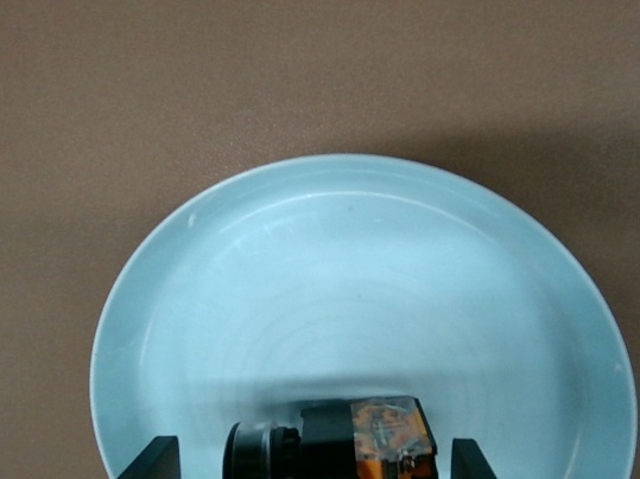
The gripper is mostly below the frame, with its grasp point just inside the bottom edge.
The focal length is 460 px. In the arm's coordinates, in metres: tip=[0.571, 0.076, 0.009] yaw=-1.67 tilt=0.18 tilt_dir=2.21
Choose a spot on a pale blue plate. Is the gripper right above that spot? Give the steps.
Pale blue plate: pixel (353, 272)
Where the gripper would land: (315, 463)
Gap right in the picture ≈ 0.013 m
Gap up in the picture ≈ 0.068 m
Picture right, in the arm's axes = (cos(yaw), sin(yaw)) = (cos(-1.67), sin(-1.67)) = (-0.099, -0.995)
Picture up, in the arm's axes = (-sin(yaw), cos(yaw)) = (0.995, -0.099)
Move = gap right × picture right + gap up × picture up = 0.013 × (-0.099, -0.995) + 0.068 × (0.995, -0.099) = (0.066, -0.020) m
Goal = tip + move = (0.571, 0.076) + (0.066, -0.020) = (0.637, 0.056) m
Length of the move = √(0.066² + (-0.020)²) = 0.069 m
Lined up (within 0.02 m)? 0.069 ≥ 0.02, so no
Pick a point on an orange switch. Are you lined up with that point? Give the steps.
Orange switch: pixel (353, 465)
Where the gripper would land: (315, 463)
Gap right in the picture ≈ 0.016 m
Gap up in the picture ≈ 0.014 m
Picture right, in the arm's axes = (cos(yaw), sin(yaw)) = (cos(-1.67), sin(-1.67)) = (-0.099, -0.995)
Picture up, in the arm's axes = (-sin(yaw), cos(yaw)) = (0.995, -0.099)
Move = gap right × picture right + gap up × picture up = 0.016 × (-0.099, -0.995) + 0.014 × (0.995, -0.099) = (0.012, -0.017) m
Goal = tip + move = (0.571, 0.076) + (0.012, -0.017) = (0.583, 0.059) m
Length of the move = √(0.012² + (-0.017)²) = 0.021 m
Lined up (within 0.02 m)? 0.021 ≥ 0.02, so no
